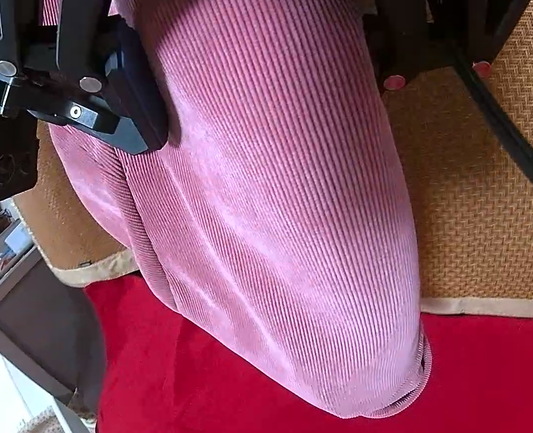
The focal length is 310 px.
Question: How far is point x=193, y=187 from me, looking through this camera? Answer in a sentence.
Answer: The z-distance from the camera to point x=193, y=187 is 125mm.

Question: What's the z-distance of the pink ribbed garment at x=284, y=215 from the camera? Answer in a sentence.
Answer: The range from the camera to the pink ribbed garment at x=284, y=215 is 91mm.

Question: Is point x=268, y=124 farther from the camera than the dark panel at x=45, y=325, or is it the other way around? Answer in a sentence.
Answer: In terms of distance to the camera, between point x=268, y=124 and the dark panel at x=45, y=325 the larger belongs to the dark panel at x=45, y=325.

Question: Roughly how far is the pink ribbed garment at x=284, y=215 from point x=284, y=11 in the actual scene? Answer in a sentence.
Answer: The straight-line distance between the pink ribbed garment at x=284, y=215 and point x=284, y=11 is 58mm.

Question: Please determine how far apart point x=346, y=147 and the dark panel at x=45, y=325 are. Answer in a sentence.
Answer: From point x=346, y=147 to the dark panel at x=45, y=325 it is 1119mm.

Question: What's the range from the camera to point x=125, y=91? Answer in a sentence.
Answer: The estimated depth of point x=125, y=91 from the camera is 81mm.

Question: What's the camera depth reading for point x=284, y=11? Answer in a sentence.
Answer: Relative to the camera, point x=284, y=11 sits at a depth of 65mm.

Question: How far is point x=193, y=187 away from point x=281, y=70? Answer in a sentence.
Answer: The vector from point x=193, y=187 to point x=281, y=70 has a length of 68mm.

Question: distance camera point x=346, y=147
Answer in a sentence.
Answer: The estimated depth of point x=346, y=147 from the camera is 79mm.

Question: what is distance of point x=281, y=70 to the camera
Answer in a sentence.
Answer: Point x=281, y=70 has a depth from the camera of 71mm.

